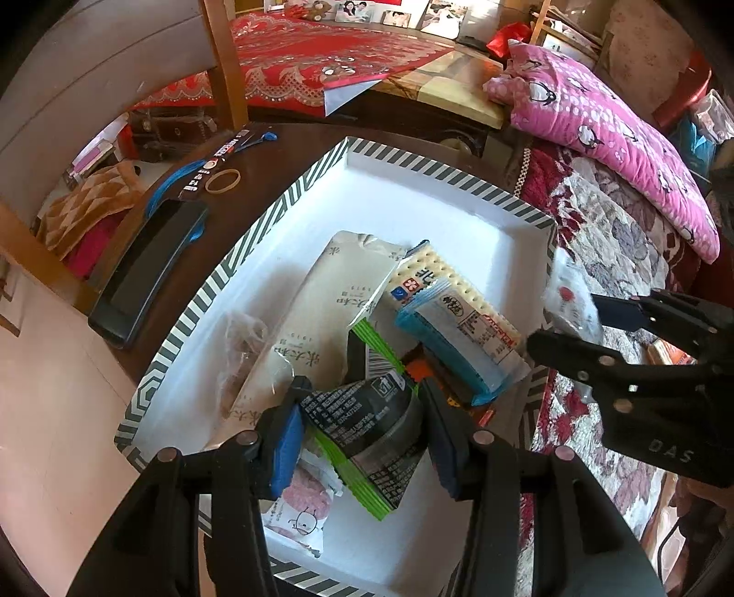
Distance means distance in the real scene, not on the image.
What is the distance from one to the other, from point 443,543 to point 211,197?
362 millimetres

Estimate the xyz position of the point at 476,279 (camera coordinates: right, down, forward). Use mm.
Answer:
(91, -24, 220)

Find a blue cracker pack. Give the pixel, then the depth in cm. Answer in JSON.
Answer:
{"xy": [450, 316], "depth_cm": 15.5}

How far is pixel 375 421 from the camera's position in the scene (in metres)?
0.092

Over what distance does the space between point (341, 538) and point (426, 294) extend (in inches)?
6.37

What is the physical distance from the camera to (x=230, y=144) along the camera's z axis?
11.06 inches

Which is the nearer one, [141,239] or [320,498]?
[320,498]

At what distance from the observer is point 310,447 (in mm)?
115

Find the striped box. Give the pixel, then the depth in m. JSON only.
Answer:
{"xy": [293, 202], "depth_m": 0.218}

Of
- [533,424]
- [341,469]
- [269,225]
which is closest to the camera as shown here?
[341,469]

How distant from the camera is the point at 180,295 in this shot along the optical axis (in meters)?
0.201

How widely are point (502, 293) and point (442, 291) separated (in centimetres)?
8.2

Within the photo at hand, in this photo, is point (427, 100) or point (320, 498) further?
point (427, 100)

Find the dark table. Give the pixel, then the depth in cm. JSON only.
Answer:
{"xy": [257, 152], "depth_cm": 28.5}

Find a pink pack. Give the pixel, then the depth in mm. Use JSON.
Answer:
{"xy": [302, 500], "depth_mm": 116}

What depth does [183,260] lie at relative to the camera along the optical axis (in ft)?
0.706

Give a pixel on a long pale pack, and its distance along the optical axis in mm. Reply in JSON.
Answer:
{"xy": [320, 312], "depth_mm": 138}

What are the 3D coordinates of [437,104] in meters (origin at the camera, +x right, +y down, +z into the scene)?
(0.132, -0.374, 0.403)

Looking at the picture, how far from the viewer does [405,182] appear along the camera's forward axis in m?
0.260

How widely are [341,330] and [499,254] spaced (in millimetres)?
177

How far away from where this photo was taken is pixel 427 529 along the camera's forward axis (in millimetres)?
134

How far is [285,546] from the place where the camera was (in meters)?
0.123
